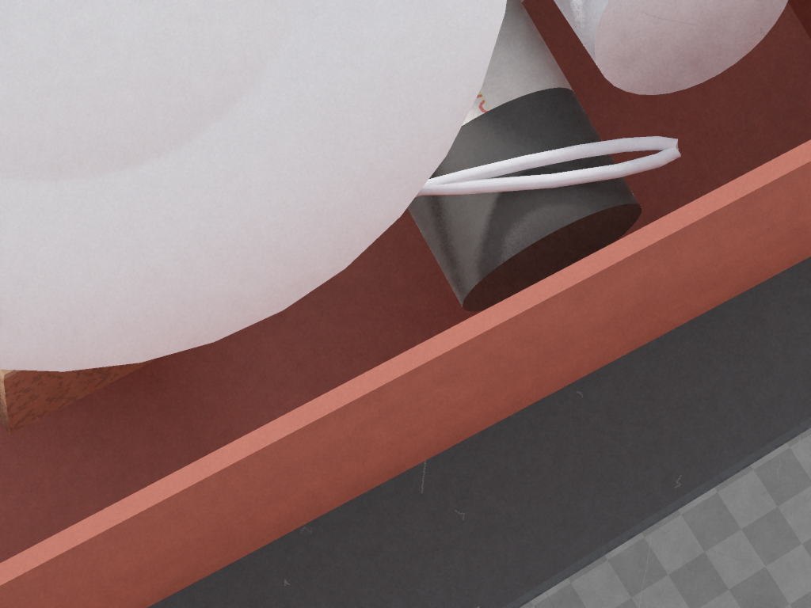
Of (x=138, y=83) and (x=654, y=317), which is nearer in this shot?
(x=138, y=83)

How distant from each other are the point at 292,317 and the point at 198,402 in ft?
0.135

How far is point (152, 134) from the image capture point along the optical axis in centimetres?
53.2

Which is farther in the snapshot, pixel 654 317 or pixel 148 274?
pixel 654 317

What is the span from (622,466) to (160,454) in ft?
0.488

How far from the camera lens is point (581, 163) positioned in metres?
0.564

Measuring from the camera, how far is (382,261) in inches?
25.67

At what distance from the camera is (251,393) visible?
25.30 inches

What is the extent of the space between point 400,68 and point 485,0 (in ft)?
0.095

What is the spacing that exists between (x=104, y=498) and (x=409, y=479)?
3.85 inches

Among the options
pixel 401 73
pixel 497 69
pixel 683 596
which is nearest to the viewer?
pixel 401 73

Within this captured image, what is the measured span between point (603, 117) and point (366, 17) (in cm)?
16.3

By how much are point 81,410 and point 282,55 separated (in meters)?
0.169

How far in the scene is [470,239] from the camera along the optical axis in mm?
563

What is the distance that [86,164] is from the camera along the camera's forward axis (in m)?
0.533

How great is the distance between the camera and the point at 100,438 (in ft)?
2.098

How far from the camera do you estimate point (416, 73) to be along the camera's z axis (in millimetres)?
524

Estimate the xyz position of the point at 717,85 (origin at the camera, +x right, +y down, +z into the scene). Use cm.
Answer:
(10.4, -7.3, 66.5)

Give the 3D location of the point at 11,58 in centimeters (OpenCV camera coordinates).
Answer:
(-10.3, -6.4, 51.8)

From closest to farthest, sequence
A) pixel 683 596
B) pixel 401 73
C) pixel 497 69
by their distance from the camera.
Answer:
pixel 401 73 < pixel 497 69 < pixel 683 596

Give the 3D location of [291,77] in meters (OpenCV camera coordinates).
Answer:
(-0.030, -0.060, 0.528)

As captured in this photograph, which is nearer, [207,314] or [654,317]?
[207,314]

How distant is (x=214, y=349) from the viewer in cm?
64.6
